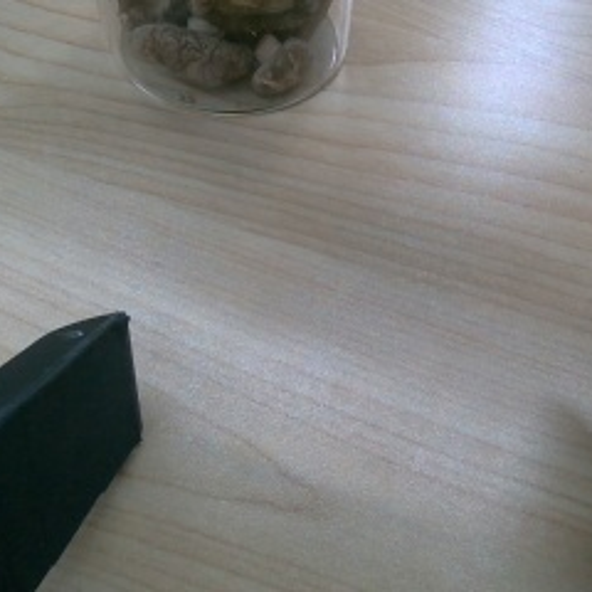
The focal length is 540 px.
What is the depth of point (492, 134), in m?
0.14
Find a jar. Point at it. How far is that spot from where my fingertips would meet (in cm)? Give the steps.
Where the fingertips would meet: at (394, 326), depth ≈ 11.2 cm
Jar: at (223, 55), depth ≈ 12.3 cm
Forward = object depth − fingertip depth = 12.3 − 11.2 = 1.1 cm
Right of the fingertips ≈ -3.8 cm
Down from the fingertips ≈ -6.2 cm
Straight-line distance = √(forward² + right² + down²) = √(1.1² + (-3.8)² + (-6.2)²) = 7.4 cm
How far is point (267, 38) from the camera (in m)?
0.12
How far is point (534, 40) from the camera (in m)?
0.16
